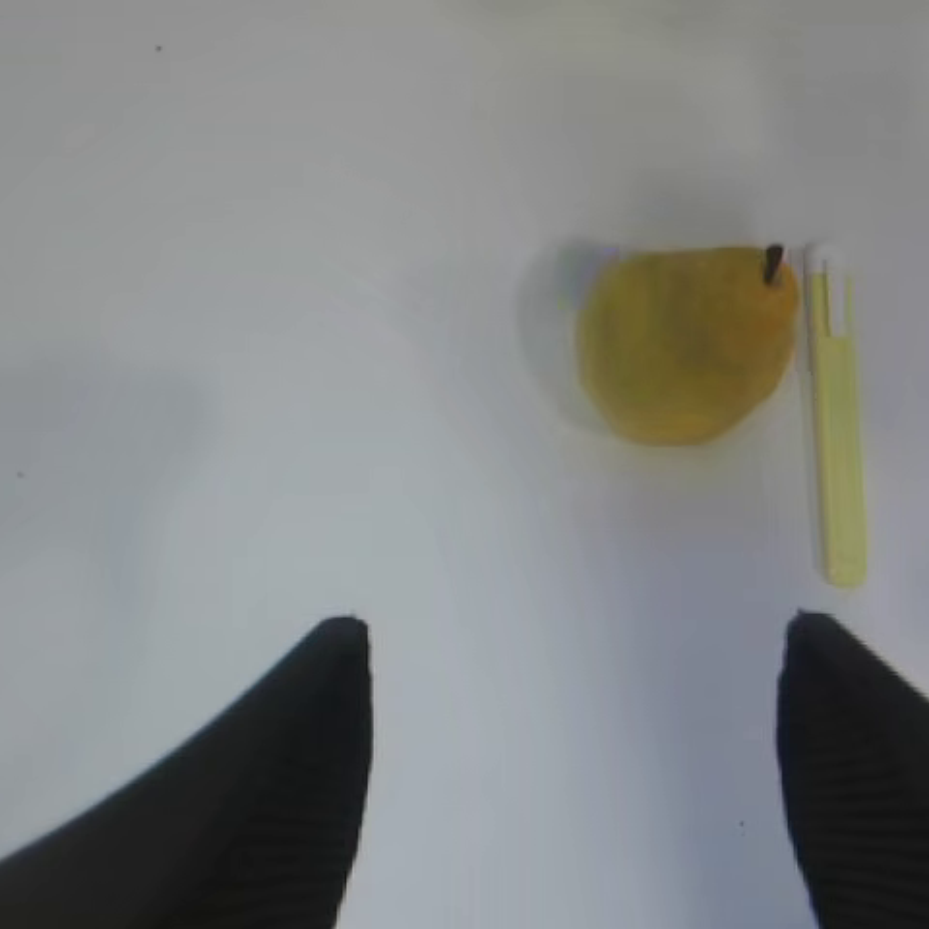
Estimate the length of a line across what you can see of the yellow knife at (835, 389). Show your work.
Real span: about 13.0 cm
Edges: (826, 244), (848, 587)
Span in pixels = sqrt((848 - 826)^2 + (587 - 244)^2) = 344 px
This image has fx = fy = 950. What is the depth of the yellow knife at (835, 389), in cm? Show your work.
Distance from the camera = focal length * real span / span in pixels = 950 * 13.0 / 344 = 35.9 cm
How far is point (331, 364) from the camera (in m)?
0.35
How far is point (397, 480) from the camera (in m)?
0.35
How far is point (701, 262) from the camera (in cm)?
29.5
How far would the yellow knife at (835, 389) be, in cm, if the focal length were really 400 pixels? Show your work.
Distance from the camera = focal length * real span / span in pixels = 400 * 13.0 / 344 = 15.1 cm
